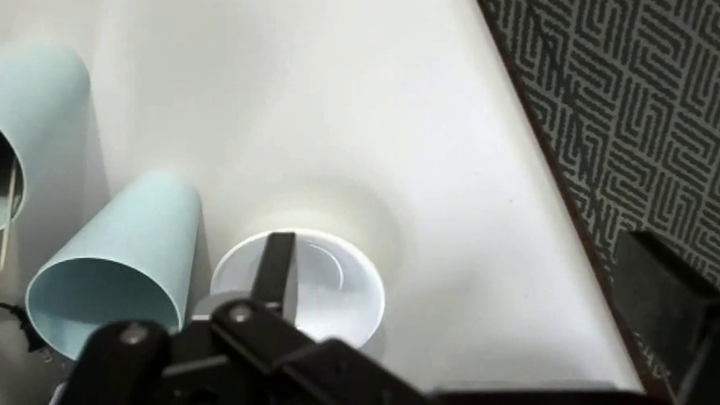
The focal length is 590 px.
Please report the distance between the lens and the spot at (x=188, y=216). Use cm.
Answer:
That's 41.7 cm.
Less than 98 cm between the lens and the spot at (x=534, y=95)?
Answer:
No
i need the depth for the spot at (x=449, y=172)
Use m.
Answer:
It's 0.442 m away.
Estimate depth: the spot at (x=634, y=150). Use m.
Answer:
Depth: 1.455 m.
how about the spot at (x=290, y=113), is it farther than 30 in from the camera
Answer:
No
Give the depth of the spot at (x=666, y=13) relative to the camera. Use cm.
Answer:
The camera is 129.1 cm from the spot at (x=666, y=13).
